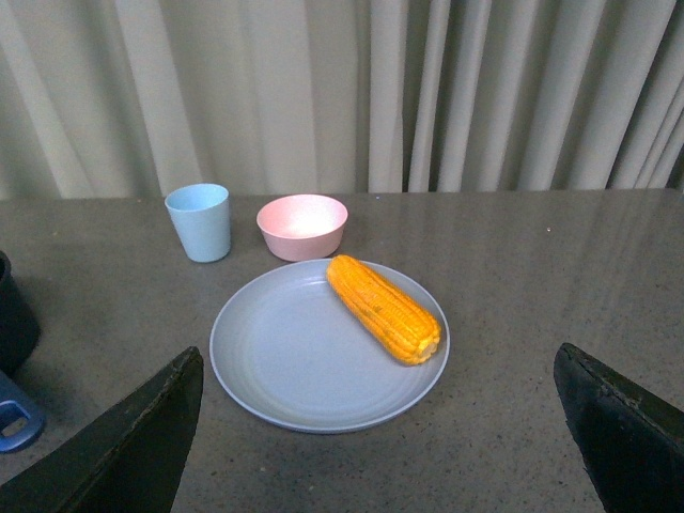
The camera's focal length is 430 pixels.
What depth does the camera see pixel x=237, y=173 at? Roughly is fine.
About 73 cm from the camera.
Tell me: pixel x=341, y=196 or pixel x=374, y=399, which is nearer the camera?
Pixel x=374, y=399 sits closer.
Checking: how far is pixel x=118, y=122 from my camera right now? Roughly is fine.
It's 67 cm away.
